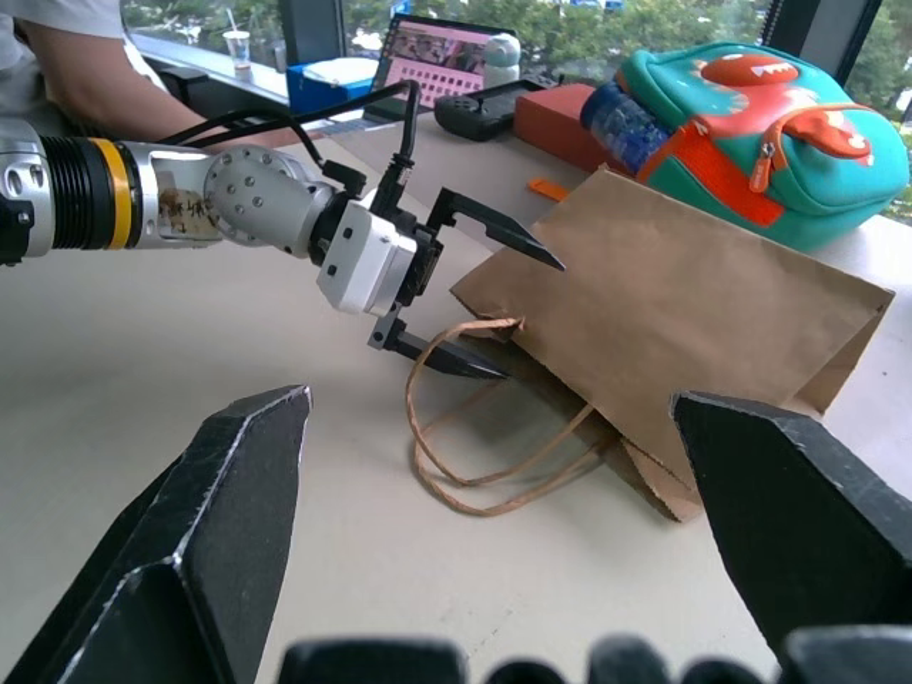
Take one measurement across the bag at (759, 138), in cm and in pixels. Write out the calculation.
Physical size ≈ 27.5 cm
Edges: (615, 76), (892, 196)
Size in pixels = √((892 - 615)² + (196 - 76)²) = 302 px
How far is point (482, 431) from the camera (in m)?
0.332
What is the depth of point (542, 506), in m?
0.294
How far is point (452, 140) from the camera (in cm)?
71.1
